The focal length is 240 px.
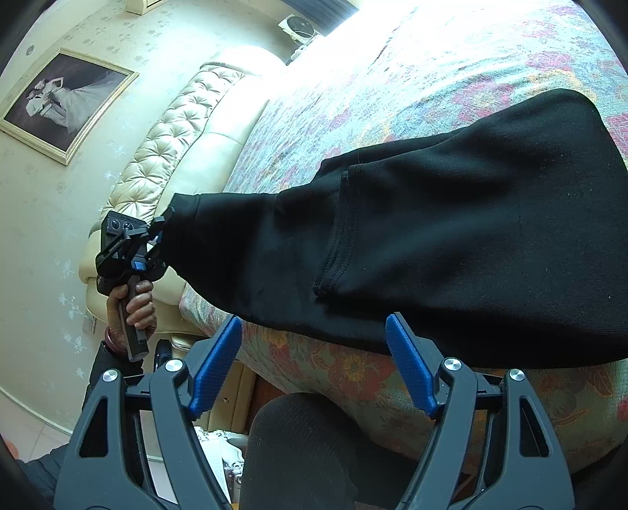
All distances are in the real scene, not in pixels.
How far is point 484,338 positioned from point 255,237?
0.332m

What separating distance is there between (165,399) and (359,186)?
23.4 centimetres

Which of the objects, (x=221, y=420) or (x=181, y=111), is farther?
(x=181, y=111)

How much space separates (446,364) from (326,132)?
0.465 meters

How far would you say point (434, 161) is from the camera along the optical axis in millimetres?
172

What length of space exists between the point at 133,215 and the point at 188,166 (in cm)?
37.1

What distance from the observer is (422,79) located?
25.5 cm

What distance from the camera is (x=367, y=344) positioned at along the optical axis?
17.5 cm

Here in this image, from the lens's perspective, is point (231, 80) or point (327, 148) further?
point (231, 80)

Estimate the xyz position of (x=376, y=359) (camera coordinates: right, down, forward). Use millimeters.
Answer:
(50, 85, 178)

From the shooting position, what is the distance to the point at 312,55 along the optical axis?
1053 mm

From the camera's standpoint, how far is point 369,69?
0.406m

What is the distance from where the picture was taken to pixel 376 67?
383 mm

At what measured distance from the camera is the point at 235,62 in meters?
1.250

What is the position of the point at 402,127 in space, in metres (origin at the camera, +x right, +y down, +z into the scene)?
(0.109, -0.159, 0.256)

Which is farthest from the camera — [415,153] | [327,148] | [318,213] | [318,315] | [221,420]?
[221,420]

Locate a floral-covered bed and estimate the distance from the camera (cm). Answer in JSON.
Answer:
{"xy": [412, 79], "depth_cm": 27.4}

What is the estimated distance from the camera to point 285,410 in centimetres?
23.9

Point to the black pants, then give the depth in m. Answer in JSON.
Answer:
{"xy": [451, 243], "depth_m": 0.147}
